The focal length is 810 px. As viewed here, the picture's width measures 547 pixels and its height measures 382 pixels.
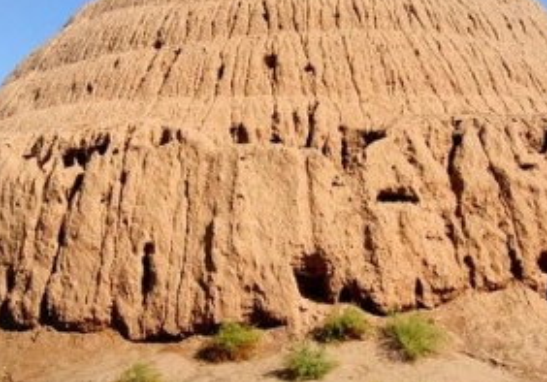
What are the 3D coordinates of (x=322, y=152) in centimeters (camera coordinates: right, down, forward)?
(91, -71, 1475)

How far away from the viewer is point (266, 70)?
16549mm

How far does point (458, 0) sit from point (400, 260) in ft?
25.3

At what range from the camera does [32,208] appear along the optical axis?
584 inches

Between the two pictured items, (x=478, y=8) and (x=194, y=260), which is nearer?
(x=194, y=260)

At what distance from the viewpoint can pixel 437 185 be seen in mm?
14224

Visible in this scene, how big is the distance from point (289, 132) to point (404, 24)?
4.20m

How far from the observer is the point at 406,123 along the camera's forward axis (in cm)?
1476

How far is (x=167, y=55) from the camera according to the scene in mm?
17777

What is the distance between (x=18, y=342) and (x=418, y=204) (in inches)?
281

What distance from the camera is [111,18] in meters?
19.9

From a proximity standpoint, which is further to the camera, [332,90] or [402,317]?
[332,90]

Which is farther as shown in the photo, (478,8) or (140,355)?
(478,8)

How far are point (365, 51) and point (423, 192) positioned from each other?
3807mm

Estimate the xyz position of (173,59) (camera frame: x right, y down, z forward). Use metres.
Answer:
(-2.13, -2.85, 17.60)

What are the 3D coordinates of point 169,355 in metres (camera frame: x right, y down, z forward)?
(-1.60, 2.57, 13.10)

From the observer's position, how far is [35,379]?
13252 mm

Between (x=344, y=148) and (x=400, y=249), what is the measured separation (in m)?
2.24

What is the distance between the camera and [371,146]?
47.1ft

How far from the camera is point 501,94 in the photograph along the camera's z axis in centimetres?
1652

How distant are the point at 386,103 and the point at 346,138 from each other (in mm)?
1377
